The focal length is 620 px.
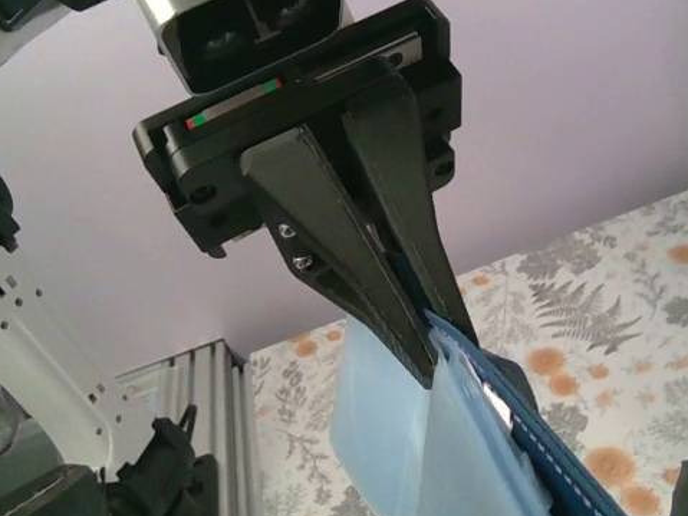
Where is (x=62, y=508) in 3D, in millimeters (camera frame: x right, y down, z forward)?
(-39, 35, 87)

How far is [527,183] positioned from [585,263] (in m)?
0.135

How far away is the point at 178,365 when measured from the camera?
84.5 centimetres

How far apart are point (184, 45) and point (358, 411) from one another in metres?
0.137

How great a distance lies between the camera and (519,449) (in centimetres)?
12.9

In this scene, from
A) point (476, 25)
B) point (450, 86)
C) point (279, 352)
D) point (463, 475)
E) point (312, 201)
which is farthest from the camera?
point (279, 352)

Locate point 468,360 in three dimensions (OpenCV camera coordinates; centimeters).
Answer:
(3.1, 2.5, 14.9)

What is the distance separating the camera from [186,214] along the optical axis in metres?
0.192

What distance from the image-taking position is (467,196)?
0.815 m

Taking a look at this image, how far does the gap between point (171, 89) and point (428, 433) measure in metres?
0.612

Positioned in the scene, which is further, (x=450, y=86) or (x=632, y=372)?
(x=632, y=372)

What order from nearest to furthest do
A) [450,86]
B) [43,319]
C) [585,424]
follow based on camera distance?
[450,86], [43,319], [585,424]

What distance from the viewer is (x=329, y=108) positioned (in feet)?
0.576

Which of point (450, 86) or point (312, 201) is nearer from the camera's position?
point (312, 201)

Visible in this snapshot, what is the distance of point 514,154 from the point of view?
2.618ft

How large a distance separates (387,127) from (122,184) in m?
0.624

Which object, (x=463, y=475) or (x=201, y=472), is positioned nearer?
(x=463, y=475)

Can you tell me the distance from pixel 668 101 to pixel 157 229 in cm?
68.3

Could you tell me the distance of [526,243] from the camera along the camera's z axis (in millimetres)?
865

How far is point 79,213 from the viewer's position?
2.438 feet

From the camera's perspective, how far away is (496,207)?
0.829m

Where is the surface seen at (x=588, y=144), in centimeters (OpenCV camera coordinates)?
(32.7, -15.1, 80.8)

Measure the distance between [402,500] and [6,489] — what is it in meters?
0.712
